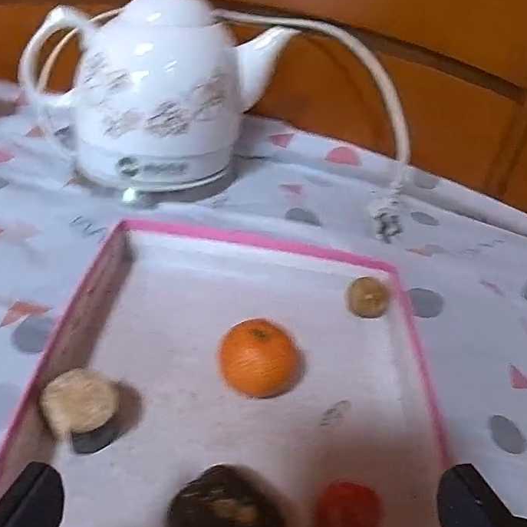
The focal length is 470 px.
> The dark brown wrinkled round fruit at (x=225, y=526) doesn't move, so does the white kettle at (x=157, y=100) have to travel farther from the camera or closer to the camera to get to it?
closer
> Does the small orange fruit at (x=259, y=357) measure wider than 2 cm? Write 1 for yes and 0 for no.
1
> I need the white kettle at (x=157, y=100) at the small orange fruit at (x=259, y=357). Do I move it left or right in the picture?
right
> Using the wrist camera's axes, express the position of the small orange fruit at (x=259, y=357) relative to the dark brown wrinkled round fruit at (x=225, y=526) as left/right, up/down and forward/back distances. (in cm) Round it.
right by 1 / up by 6 / forward by 6
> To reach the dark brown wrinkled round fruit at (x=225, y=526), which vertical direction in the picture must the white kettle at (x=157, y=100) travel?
down
